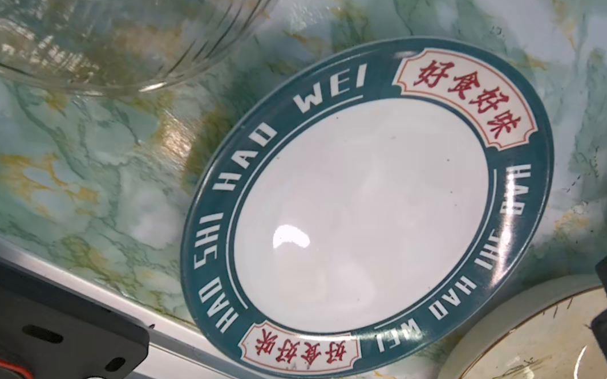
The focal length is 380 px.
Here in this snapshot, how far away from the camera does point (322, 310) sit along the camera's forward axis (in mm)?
210

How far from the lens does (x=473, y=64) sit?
0.144 m

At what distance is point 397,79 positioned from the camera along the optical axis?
14.6 centimetres

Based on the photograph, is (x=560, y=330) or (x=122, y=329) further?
(x=560, y=330)

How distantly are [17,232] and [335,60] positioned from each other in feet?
0.439

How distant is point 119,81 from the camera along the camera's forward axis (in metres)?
0.133

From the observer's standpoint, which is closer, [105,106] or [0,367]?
[105,106]

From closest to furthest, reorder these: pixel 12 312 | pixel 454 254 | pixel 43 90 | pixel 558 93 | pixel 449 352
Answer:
pixel 43 90 < pixel 12 312 < pixel 558 93 < pixel 454 254 < pixel 449 352

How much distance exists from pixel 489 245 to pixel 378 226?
7.1cm

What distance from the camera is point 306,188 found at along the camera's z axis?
169mm

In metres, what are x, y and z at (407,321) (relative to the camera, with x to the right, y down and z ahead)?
(0.065, 0.077, 0.231)

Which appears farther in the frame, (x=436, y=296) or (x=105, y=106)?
(x=436, y=296)

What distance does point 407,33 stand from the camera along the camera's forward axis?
0.151 metres

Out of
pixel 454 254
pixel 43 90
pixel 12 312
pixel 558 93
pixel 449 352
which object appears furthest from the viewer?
pixel 449 352

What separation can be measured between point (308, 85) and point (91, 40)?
0.069 metres

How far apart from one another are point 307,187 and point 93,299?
10.9 cm

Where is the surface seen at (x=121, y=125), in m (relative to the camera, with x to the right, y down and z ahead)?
(-0.064, -0.021, 0.141)

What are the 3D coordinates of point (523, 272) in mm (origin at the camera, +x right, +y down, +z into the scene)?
(152, 53, 252)

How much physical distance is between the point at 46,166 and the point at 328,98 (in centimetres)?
10.3

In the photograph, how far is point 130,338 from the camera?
184mm

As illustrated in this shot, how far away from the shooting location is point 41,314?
166 millimetres

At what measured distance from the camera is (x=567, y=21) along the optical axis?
16.5 cm

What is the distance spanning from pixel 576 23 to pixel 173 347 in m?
0.245
